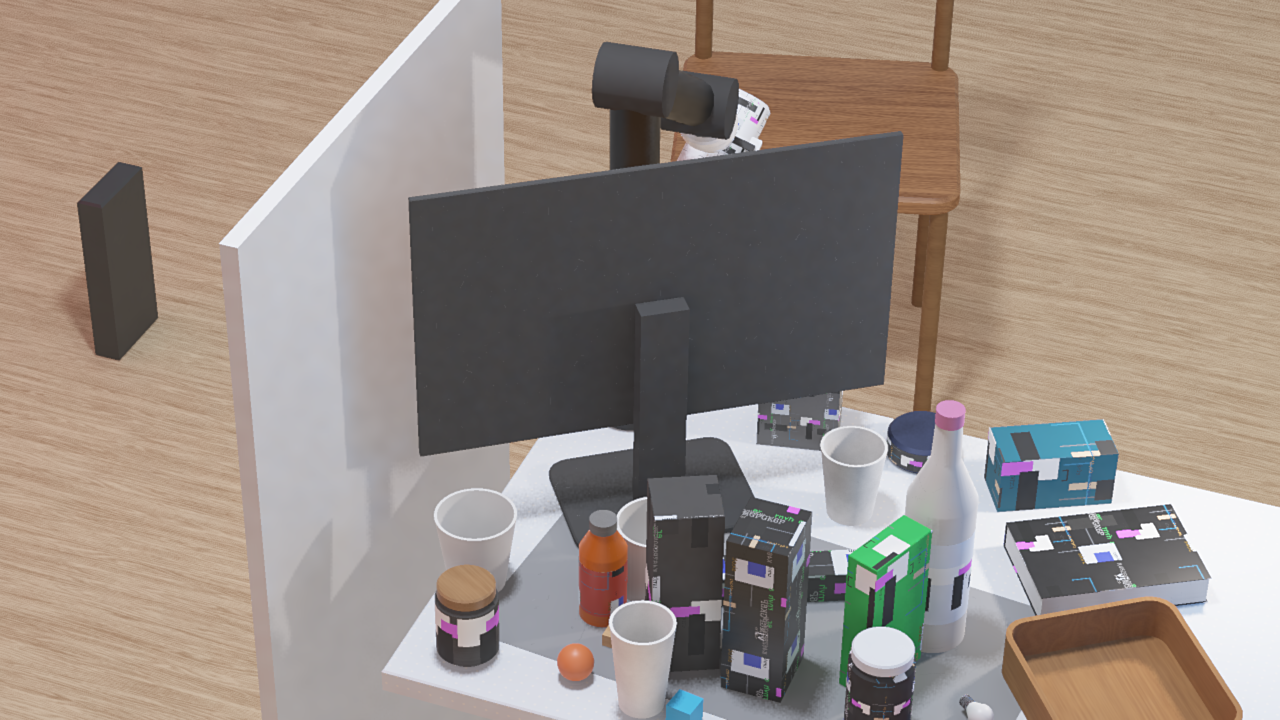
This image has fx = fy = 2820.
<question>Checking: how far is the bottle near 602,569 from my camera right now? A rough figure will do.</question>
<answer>approximately 10 feet</answer>
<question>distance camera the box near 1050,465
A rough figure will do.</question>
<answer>approximately 11 feet</answer>
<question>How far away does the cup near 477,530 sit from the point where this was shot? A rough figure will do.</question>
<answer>approximately 10 feet</answer>
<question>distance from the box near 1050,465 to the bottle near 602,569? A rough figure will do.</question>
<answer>approximately 2 feet</answer>
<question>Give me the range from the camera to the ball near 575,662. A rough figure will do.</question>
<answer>approximately 10 feet</answer>
